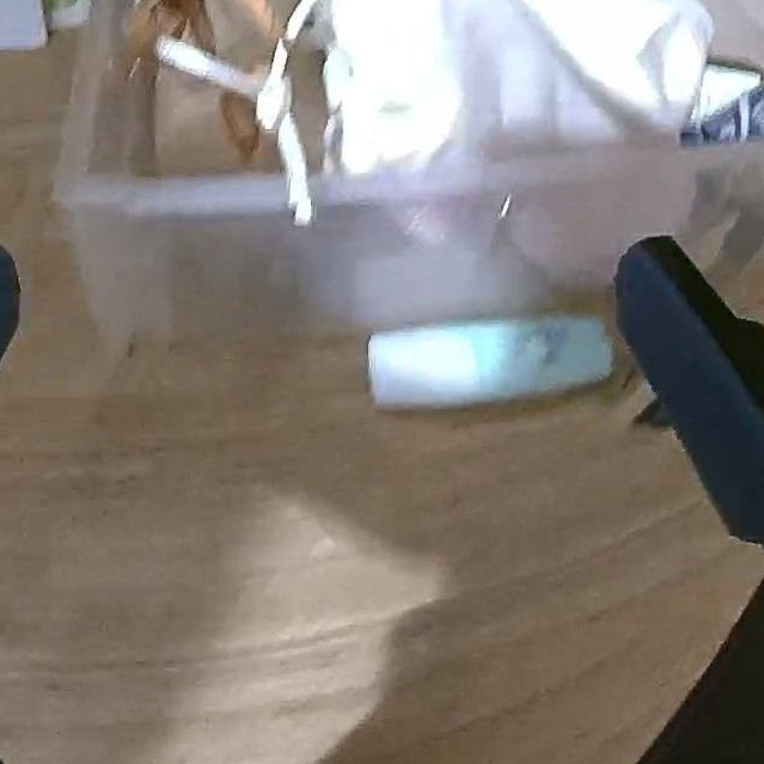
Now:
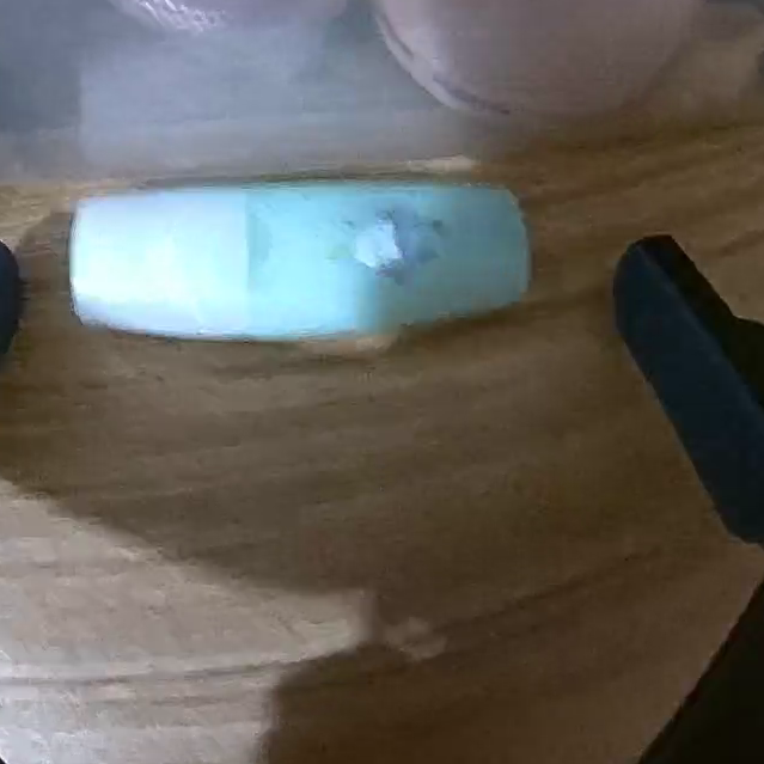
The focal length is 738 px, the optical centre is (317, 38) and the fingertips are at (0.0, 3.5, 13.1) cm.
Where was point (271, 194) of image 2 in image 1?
[473, 326]
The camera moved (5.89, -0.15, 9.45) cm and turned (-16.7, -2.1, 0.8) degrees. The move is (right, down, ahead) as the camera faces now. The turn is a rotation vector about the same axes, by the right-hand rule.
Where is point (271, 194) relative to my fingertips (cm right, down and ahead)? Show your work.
Match in image 1: (473, 326)
Lens distortion: too large to triangulate
Depth ≈ 11.1 cm
Right of the camera = (x - centre x) × depth / focal length = (271 - 317) × 11.1 / 738 = -0.7 cm
Down from the camera = (y - centre y) × depth / focal length = (194 - 38) × 11.1 / 738 = 2.3 cm
Offset = (right, down, depth) - fingertips = (-0.7, 2.3, 11.1) - (0.0, 3.5, 13.1) = (-0.7, -1.2, -2.0) cm
Between the fingers? maybe
